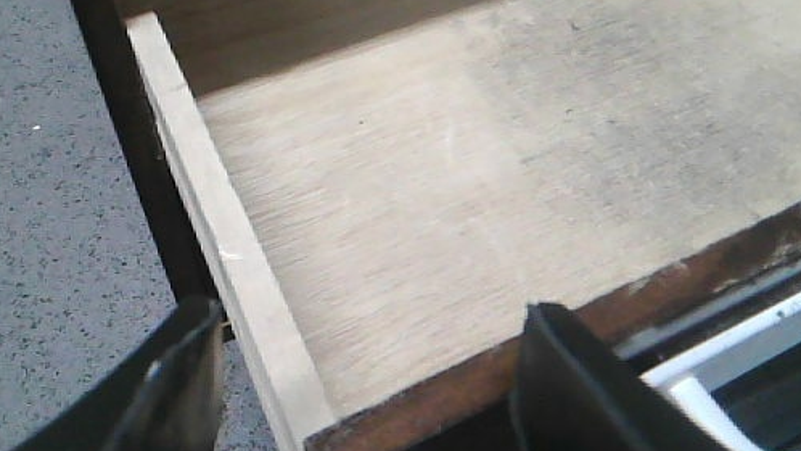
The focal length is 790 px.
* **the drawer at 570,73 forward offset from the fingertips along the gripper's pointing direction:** 186 millimeters
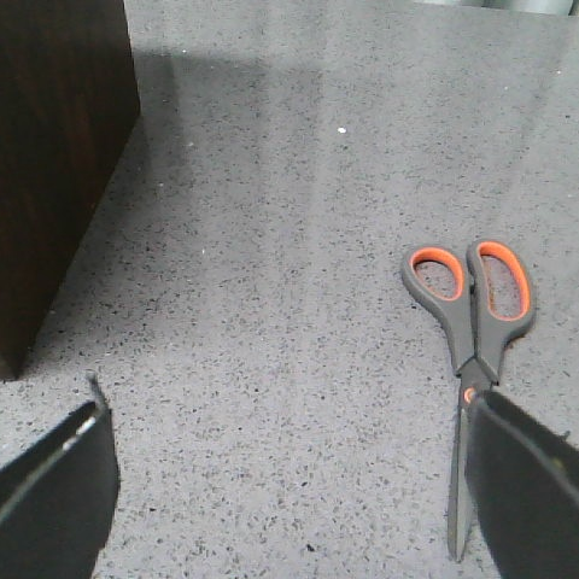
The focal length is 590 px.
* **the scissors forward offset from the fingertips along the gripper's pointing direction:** 198 millimeters
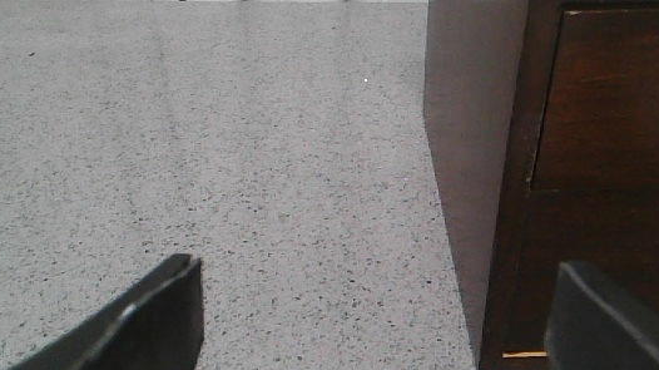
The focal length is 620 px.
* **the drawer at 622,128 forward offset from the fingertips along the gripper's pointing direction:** 124 millimeters
